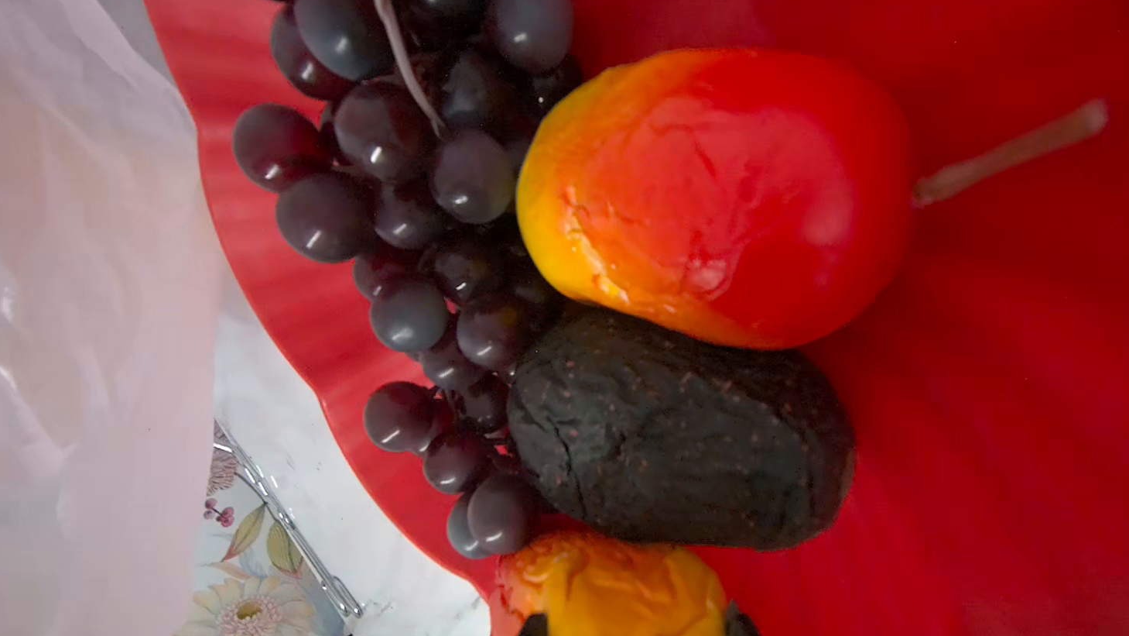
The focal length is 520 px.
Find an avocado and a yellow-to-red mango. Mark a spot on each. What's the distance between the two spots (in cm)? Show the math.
Avocado: pixel (685, 440), depth ≈ 10.1 cm
Yellow-to-red mango: pixel (716, 175), depth ≈ 7.5 cm
Offset in the image plane ≈ 4.0 cm
Depth offset = 10.1 - 7.5 = 2.6 cm
Distance = √(offset in the image plane² + depth offset²) = √(4.0² + 2.6²) = 4.8 cm
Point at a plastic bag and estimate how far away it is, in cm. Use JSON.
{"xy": [66, 298], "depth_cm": 17.9}
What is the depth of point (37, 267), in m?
0.169
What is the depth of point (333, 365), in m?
0.195
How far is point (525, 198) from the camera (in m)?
0.100
